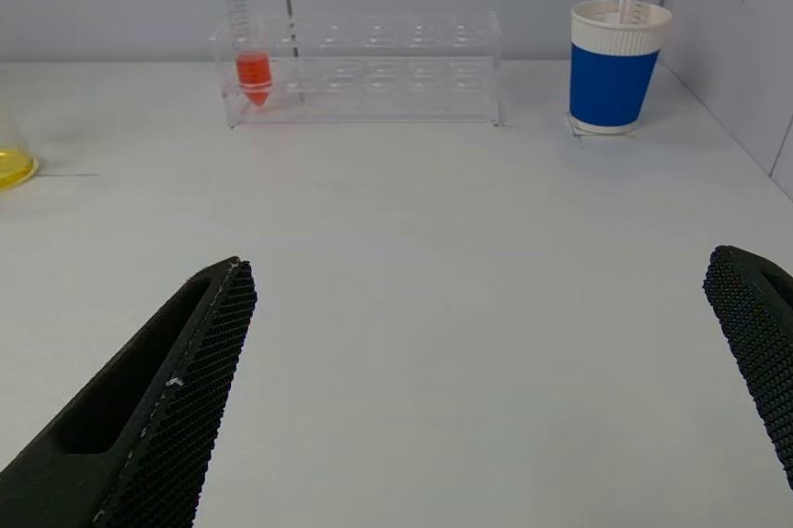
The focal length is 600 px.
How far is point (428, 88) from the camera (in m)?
0.526
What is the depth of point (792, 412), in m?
0.093
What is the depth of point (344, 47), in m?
0.663
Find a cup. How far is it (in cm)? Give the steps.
Location: (615, 47)
Edge pixels: (619, 133), (621, 23)
Size in pixels = sqrt((621 - 619)**2 + (133 - 23)**2) = 110 px
Real size ~ 8.8 cm
Distance from the camera = focal length * real size / size in pixels = 600 * 8.8 / 110 = 48.0 cm
